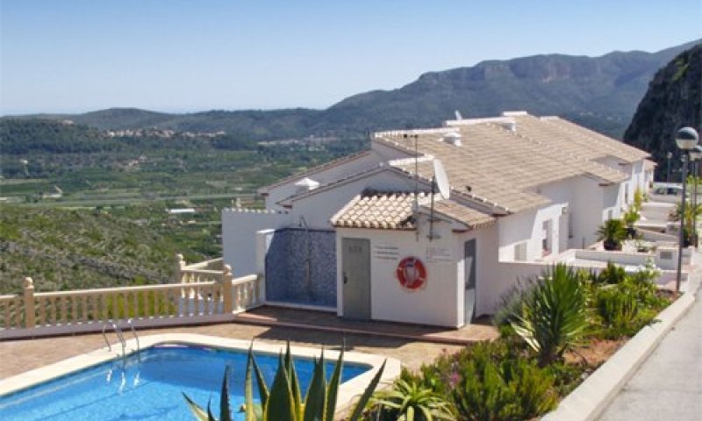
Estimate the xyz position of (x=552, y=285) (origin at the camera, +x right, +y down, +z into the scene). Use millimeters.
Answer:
(2791, 1040, 10820)

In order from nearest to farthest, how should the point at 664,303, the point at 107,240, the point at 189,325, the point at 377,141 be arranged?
the point at 664,303 → the point at 189,325 → the point at 377,141 → the point at 107,240

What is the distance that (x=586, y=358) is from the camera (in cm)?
1120

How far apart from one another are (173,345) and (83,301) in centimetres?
255

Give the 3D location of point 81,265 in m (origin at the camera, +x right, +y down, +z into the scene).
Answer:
(-13.18, 2.68, 38.12)

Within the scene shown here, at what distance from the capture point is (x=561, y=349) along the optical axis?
10.9 m

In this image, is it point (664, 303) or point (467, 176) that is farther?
point (467, 176)

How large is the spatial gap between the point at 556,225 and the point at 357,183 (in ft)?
22.4

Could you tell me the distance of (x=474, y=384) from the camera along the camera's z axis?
8.57m

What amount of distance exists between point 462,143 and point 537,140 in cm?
647

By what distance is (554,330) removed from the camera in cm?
1066

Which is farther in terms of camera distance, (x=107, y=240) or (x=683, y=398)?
(x=107, y=240)

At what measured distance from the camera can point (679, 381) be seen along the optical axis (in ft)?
32.9

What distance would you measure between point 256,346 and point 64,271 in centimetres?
2357

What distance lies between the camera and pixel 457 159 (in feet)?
71.1

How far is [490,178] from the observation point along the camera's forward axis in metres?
20.3

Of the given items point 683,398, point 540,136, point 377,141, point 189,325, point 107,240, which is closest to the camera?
point 683,398

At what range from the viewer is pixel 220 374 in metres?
14.6

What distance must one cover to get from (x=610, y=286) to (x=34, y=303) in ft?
39.2

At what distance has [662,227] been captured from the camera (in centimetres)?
2938

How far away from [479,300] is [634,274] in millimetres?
3290

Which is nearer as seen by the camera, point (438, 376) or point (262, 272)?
point (438, 376)

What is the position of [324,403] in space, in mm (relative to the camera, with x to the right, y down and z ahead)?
(-214, 1550, 6254)
